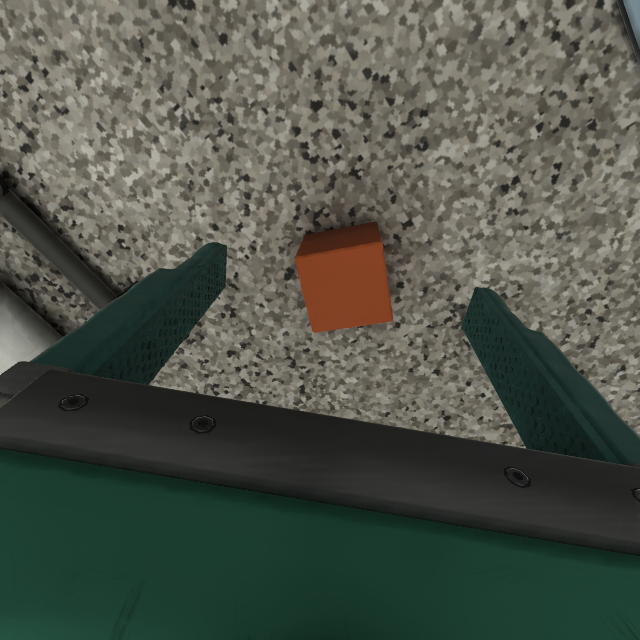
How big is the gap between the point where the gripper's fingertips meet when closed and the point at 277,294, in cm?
9.1

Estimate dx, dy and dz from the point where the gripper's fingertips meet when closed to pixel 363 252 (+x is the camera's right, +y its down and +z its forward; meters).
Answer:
(0.010, -0.020, 0.009)

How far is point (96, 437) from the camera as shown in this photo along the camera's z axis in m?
0.066

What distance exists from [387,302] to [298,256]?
2.28 inches

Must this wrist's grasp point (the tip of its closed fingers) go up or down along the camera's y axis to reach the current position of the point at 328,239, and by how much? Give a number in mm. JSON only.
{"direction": "up", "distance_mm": 31}

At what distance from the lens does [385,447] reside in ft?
0.242

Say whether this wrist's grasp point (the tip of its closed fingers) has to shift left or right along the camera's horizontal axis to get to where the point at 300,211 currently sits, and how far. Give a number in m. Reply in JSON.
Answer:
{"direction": "left", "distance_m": 0.027}

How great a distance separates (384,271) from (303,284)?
0.047 metres

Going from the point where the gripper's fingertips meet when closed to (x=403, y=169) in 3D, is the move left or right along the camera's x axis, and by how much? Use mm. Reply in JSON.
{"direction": "right", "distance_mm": 37}

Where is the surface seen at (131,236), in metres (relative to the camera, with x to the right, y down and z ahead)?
(-0.132, -0.058, 0.275)

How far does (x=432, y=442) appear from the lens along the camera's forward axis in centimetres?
7.7

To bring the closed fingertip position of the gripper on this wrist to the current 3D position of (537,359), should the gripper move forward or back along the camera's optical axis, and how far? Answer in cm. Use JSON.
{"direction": "back", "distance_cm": 6.8}

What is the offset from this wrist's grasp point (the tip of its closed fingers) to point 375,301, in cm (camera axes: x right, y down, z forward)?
(1.8, 0.7, 2.2)

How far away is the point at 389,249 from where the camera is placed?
0.265m

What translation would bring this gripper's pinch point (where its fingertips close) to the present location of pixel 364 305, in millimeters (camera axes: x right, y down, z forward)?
(12, 9, 23)

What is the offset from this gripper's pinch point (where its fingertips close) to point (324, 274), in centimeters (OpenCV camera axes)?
(-1.2, -0.8, 1.6)

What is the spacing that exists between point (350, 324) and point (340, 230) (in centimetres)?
6.3

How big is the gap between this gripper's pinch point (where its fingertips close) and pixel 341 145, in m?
0.094

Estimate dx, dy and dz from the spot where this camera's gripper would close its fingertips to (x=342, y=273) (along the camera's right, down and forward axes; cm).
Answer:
(-0.2, -0.9, 1.5)

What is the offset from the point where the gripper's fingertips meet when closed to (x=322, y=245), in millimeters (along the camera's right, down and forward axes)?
(-13, -26, 23)
